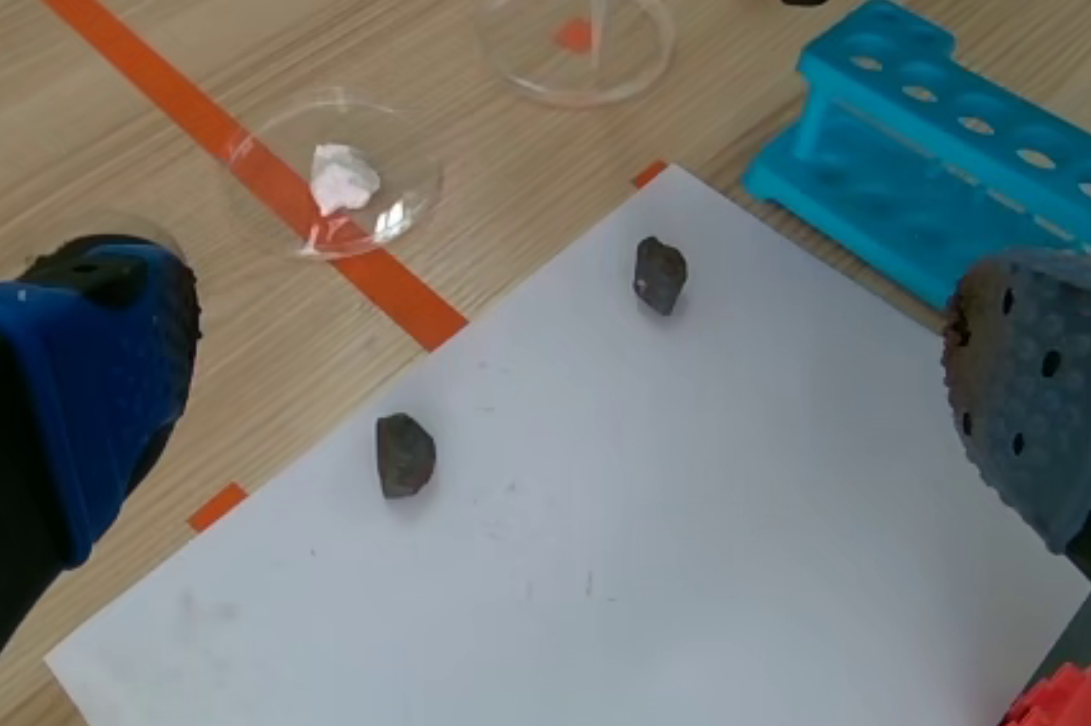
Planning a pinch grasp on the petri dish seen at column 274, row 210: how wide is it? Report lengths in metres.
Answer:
0.089 metres
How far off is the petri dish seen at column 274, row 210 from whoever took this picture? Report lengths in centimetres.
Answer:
41.4 centimetres
